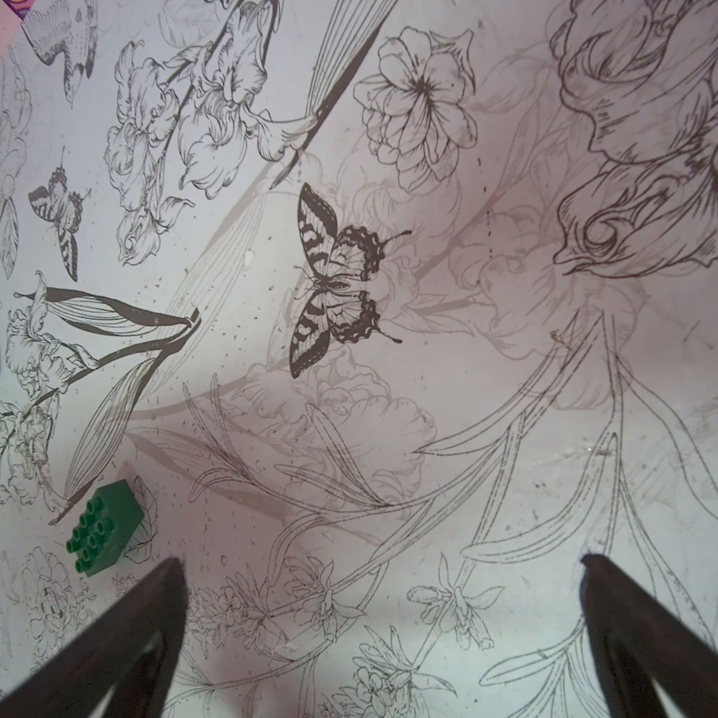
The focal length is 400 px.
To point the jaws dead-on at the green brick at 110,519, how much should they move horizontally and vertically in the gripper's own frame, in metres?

left: 0.189 m; down: 0.133 m

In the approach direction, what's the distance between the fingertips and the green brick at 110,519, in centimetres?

approximately 13.7 cm

